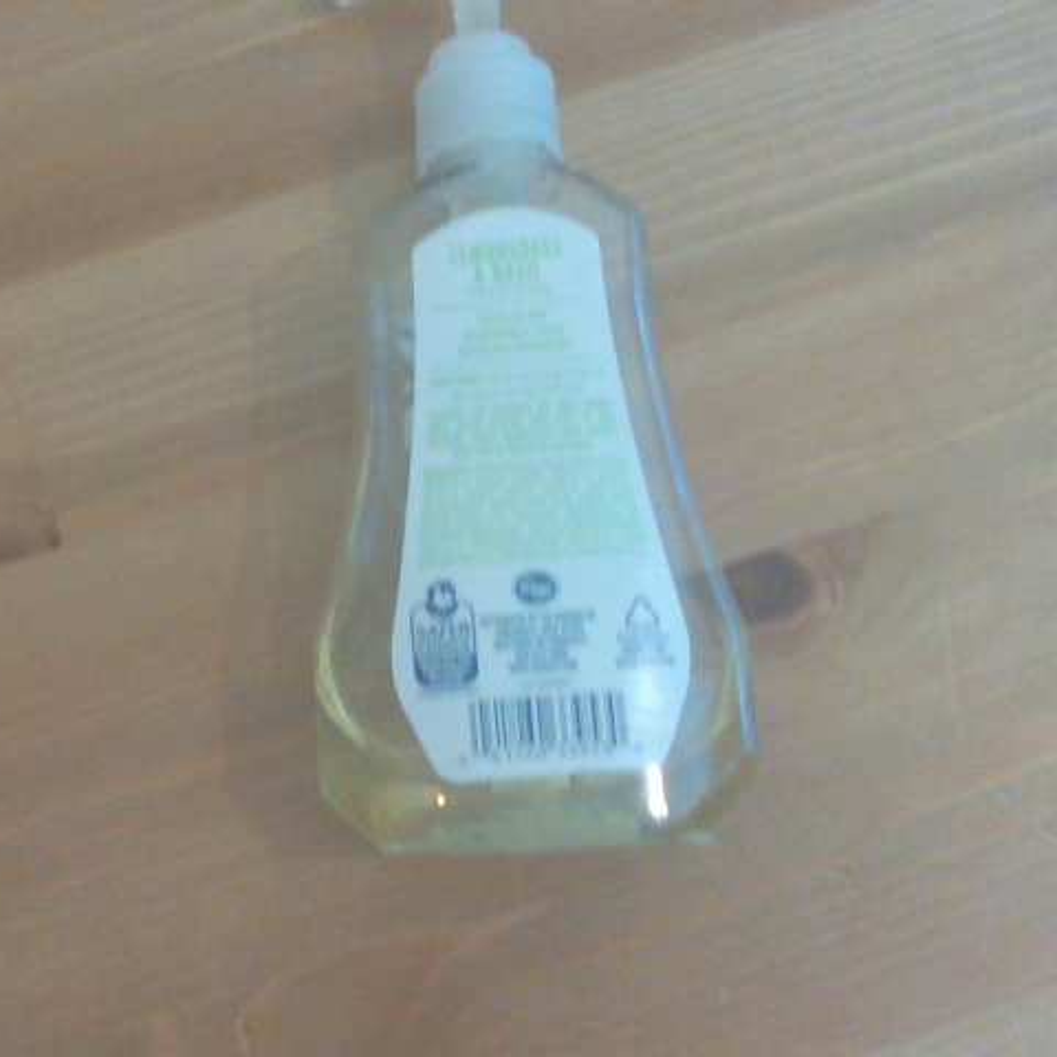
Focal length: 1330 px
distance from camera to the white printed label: 8.1 in
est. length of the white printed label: 3.8 in
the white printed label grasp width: 1.5 in
